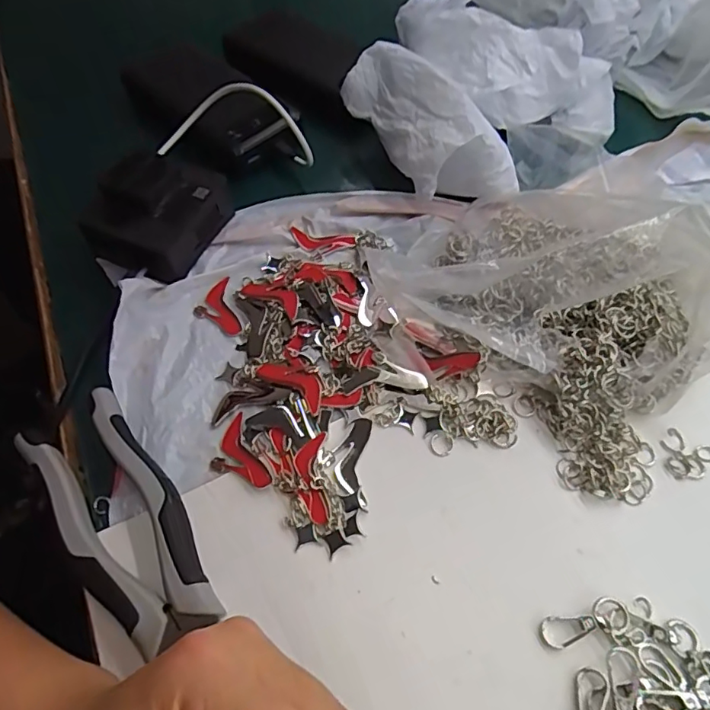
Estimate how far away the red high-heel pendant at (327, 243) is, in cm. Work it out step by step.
Endpoints: (290, 233), (357, 243)
Actual span ≈ 4.7 cm
Span in pixels = √((357 - 290)² + (243 - 233)²) = 68 px
Focal length ≈ 540 px
Distance from the camera = focal length × actual span / span in pixels = 540 × 4.7 / 68 = 37.3 cm
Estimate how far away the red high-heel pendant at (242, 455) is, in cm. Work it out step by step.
Endpoints: (234, 417), (266, 487)
Actual span ≈ 4.1 cm
Span in pixels = √((266 - 234)² + (487 - 417)²) = 77 px
Distance from the camera = focal length × actual span / span in pixels = 540 × 4.1 / 77 = 28.8 cm
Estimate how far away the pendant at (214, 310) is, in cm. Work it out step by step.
Endpoints: (220, 280), (234, 336)
Actual span ≈ 3.7 cm
Span in pixels = √((234 - 220)² + (336 - 280)²) = 58 px
Distance from the camera = focal length × actual span / span in pixels = 540 × 3.7 / 58 = 34.4 cm
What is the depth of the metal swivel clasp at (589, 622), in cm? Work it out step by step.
Endpoints: (540, 638), (627, 609)
Actual span ≈ 4.2 cm
Span in pixels = √((627 - 540)² + (638 - 609)²) = 92 px
Distance from the camera = focal length × actual span / span in pixels = 540 × 4.2 / 92 = 24.7 cm
